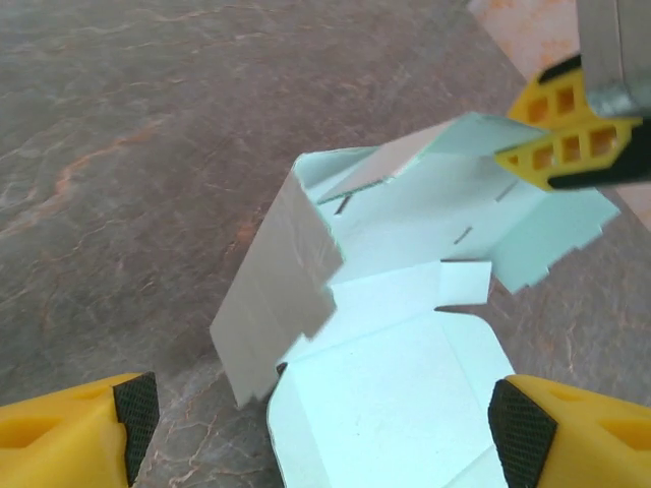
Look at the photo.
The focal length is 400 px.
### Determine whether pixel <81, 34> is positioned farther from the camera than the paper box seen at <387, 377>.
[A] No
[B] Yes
B

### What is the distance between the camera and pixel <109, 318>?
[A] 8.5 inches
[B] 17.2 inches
A

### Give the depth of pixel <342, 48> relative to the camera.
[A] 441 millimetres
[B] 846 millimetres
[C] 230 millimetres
A

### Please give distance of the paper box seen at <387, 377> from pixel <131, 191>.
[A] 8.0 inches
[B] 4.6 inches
A

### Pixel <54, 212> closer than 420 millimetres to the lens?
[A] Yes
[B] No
A

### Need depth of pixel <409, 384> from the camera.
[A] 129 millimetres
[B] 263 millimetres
B

